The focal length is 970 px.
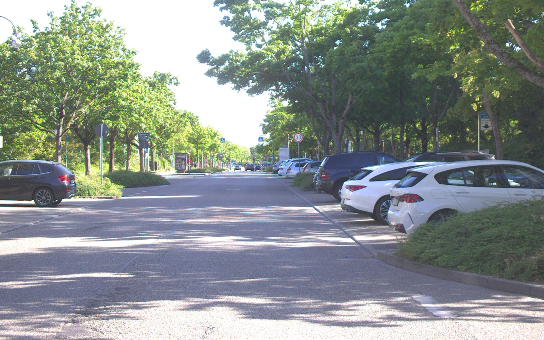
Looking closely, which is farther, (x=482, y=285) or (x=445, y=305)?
(x=482, y=285)

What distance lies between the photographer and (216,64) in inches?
1901

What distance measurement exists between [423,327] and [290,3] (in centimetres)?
4511

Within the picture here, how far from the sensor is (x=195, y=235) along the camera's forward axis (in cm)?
2001

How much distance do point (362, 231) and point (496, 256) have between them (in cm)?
880

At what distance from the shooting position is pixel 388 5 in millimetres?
53778

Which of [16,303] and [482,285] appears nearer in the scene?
[16,303]

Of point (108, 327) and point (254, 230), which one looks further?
point (254, 230)

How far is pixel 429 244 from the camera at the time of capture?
14050mm

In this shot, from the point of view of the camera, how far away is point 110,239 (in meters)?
19.2

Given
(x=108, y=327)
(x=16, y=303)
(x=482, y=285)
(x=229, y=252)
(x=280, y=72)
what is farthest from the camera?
(x=280, y=72)

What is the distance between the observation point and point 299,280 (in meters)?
12.7

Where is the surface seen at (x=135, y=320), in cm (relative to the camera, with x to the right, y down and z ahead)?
(-132, 149, 949)

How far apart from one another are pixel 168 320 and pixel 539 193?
8770mm

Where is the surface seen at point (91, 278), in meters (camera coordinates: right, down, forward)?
(-2.33, 1.45, 12.63)

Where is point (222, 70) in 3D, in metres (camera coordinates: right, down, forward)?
(-2.37, -4.76, 48.26)

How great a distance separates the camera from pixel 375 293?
11.5m

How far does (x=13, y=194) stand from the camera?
105ft

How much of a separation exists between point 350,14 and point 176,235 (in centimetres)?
3393

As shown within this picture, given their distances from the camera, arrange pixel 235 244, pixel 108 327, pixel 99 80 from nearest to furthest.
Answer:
pixel 108 327, pixel 235 244, pixel 99 80

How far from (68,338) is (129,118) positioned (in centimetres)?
6640

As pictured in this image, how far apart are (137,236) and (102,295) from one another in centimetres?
892

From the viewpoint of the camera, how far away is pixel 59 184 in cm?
3189
